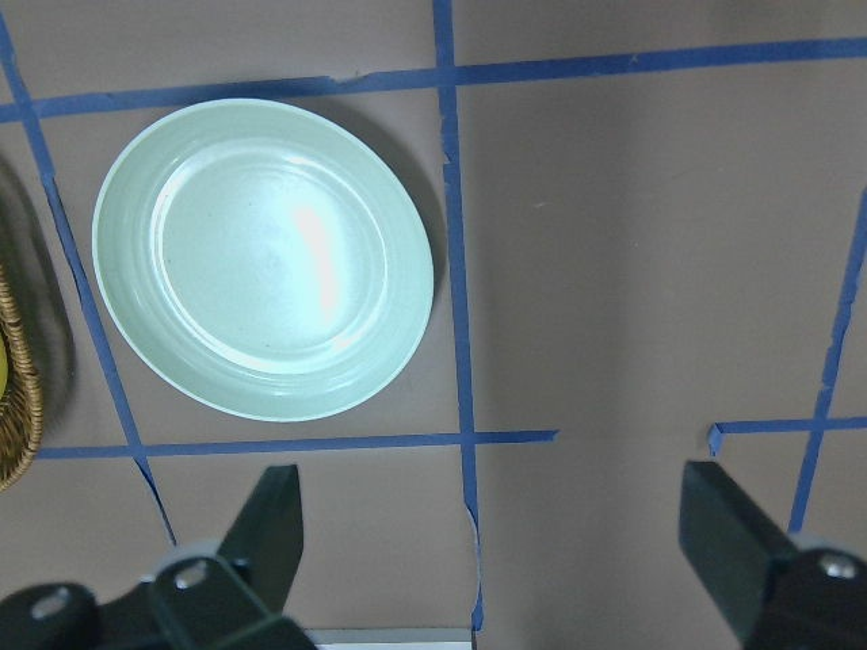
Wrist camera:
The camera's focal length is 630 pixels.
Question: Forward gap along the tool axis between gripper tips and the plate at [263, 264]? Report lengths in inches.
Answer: 9.0 inches.

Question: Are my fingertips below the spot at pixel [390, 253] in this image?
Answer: Yes.

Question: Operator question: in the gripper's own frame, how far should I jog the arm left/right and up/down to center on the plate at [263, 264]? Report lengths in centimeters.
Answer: Left 12.5 centimeters and up 2.7 centimeters.

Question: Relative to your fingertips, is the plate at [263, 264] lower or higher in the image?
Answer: Higher.

